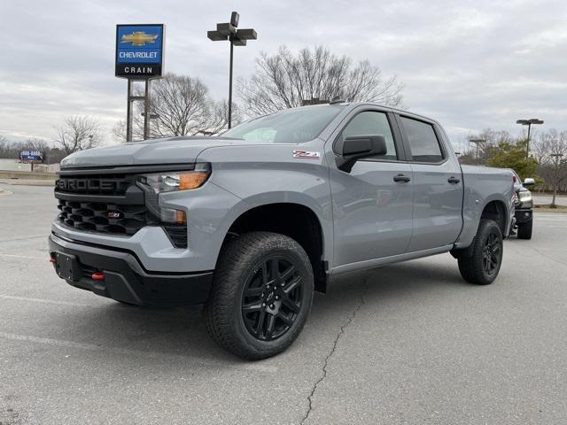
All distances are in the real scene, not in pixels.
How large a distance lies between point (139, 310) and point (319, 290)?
171 centimetres

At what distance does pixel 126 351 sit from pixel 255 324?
990 millimetres

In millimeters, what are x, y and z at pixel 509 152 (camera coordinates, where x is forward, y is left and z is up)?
(24750, -11911, 3147)

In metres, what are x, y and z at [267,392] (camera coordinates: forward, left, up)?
(2.81, 0.10, -1.08)

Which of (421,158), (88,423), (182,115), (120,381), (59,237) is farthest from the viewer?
(182,115)

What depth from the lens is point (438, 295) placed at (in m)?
5.29

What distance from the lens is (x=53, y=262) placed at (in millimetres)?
3514

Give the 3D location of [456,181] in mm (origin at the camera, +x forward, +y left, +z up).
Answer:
(5090, -1874, 340)

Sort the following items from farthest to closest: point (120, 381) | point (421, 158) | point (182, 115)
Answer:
point (182, 115)
point (421, 158)
point (120, 381)

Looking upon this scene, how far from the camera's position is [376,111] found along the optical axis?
174 inches

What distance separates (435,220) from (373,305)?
3.49 ft

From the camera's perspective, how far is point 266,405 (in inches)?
105

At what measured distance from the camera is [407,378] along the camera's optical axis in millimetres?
3045

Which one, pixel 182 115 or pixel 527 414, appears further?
pixel 182 115

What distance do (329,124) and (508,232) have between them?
12.0ft

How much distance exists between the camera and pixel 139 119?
46875 mm

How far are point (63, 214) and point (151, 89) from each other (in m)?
47.1

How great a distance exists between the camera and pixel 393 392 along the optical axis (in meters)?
2.84

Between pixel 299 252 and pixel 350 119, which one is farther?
pixel 350 119

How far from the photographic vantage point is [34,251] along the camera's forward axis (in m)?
7.47

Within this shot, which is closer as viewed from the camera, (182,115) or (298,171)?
(298,171)

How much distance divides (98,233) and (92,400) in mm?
1028

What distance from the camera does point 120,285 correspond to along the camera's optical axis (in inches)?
113
